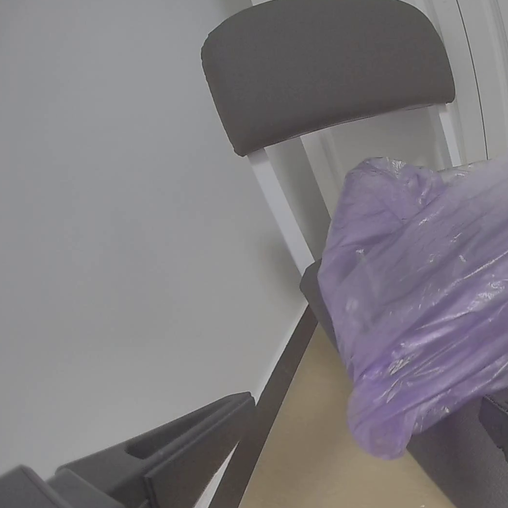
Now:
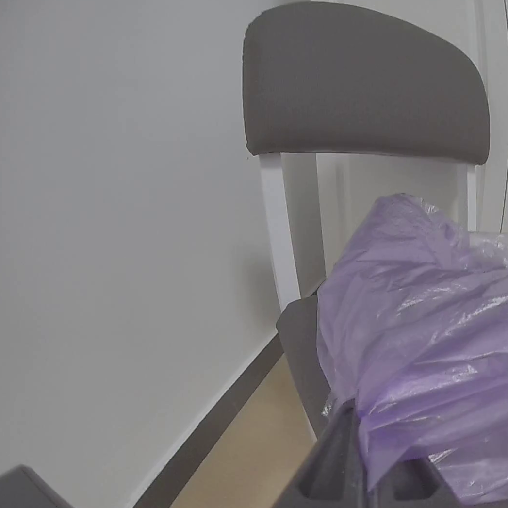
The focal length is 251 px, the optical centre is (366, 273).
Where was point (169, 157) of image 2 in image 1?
[169, 177]
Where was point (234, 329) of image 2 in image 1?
[269, 307]
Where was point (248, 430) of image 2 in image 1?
[303, 391]
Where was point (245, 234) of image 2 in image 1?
[255, 221]
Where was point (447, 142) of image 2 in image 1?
[409, 92]
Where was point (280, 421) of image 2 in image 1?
[329, 377]
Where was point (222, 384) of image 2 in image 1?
[272, 357]
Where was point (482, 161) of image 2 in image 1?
[451, 98]
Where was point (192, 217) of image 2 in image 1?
[205, 221]
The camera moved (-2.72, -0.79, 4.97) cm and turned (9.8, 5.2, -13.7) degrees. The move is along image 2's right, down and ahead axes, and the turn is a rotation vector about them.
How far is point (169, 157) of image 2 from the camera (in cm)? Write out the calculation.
In image 1: (169, 177)
Lens distortion: too large to triangulate
Depth by eye ≈ 37.0 cm
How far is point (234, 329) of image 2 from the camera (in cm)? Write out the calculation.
In image 1: (269, 307)
Lens distortion: too large to triangulate
Depth by eye ≈ 59.0 cm
